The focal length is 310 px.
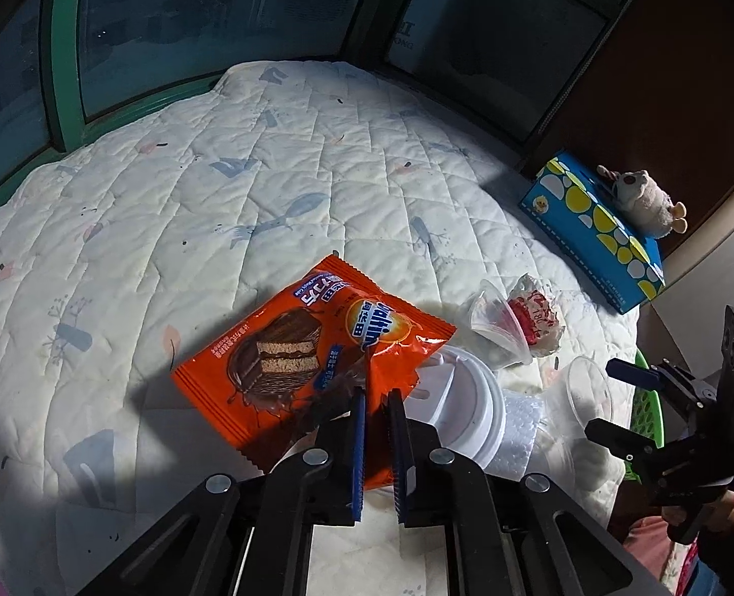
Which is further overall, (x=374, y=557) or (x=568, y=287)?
(x=568, y=287)

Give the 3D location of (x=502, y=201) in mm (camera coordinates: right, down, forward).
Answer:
(179, -131, 375)

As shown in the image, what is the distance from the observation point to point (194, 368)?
0.407 ft

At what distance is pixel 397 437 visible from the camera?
0.08m

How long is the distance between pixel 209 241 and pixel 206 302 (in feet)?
0.18

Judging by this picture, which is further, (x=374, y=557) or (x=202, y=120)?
(x=202, y=120)

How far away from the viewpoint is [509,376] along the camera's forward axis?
226 millimetres

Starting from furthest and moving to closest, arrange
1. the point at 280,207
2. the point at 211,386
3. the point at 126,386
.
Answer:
the point at 280,207 → the point at 126,386 → the point at 211,386

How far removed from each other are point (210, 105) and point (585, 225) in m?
0.52

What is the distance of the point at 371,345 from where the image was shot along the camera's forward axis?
128 millimetres

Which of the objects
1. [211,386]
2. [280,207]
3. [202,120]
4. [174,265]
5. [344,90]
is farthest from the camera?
[344,90]

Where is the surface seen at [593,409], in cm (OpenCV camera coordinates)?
(22.3, 10.6, 23.3)

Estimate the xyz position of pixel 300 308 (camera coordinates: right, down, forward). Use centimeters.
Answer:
(-3.2, 0.5, 14.8)

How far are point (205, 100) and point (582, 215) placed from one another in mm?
528

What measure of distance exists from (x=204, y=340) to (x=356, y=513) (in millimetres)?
155

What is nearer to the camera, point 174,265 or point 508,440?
point 508,440

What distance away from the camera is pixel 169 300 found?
182 mm

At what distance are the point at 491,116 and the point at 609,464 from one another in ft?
2.20

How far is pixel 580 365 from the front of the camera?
258 mm

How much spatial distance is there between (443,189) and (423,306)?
0.17 metres

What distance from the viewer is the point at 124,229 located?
19.8cm

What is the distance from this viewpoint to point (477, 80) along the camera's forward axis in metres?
0.54

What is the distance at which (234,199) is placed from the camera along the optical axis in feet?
0.81
